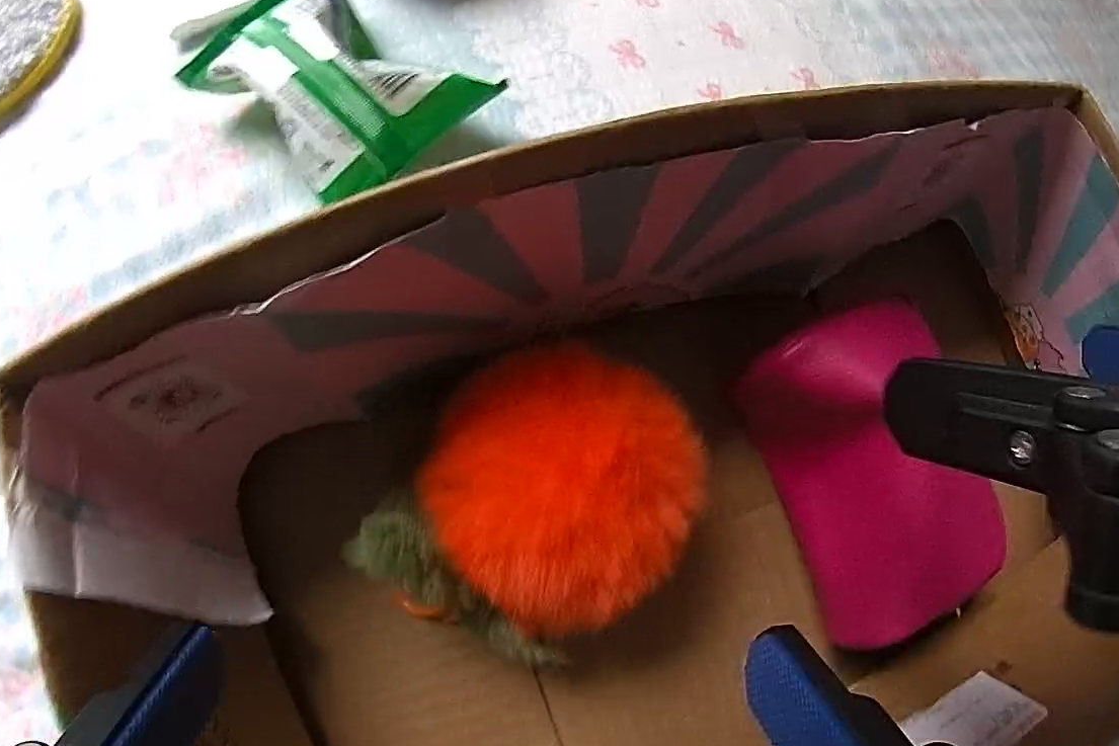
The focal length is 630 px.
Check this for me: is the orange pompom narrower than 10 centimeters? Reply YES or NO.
YES
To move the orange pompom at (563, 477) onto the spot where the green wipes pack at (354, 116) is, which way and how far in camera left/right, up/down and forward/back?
5.7 centimeters left, 10.8 centimeters up, 3.4 centimeters forward
